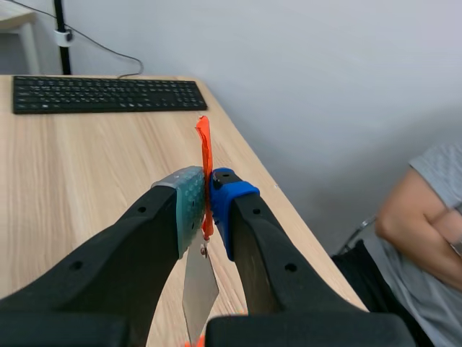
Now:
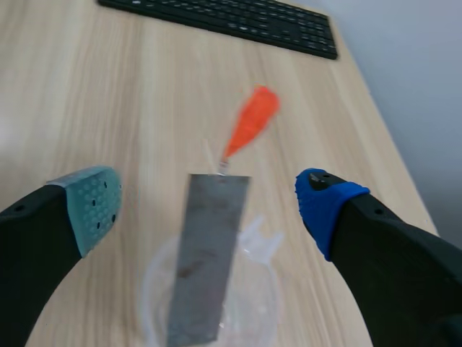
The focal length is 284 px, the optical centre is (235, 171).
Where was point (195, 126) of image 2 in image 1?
[107, 181]
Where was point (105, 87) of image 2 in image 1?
[34, 171]
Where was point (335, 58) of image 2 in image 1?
[205, 109]
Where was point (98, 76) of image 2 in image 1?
[27, 165]
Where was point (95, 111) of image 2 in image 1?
[30, 189]
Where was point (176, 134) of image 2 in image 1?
[94, 190]
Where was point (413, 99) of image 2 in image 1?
[274, 122]
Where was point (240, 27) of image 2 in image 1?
[129, 105]
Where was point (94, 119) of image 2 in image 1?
[31, 194]
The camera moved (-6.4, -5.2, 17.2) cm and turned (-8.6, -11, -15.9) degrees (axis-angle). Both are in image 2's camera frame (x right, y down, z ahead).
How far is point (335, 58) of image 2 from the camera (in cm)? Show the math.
Same point in image 1: (205, 109)
Lens distortion: small
With the camera's turn undone = (205, 109) rotated by (8.6, 11, 15.9) degrees = (284, 64)
Shift in x = 284 − 335 = -51 px
Pixels from centre = 284 − 235 = 49 px
Depth = (focal length × move right − pixels from centre × move ahead) ÷ shift = (284 × (-6.4) − 49 × 17.2) ÷ (-51) = (-1817.6 − 842.8) ÷ (-51) = -2660.4 ÷ (-51) = 52.2 cm
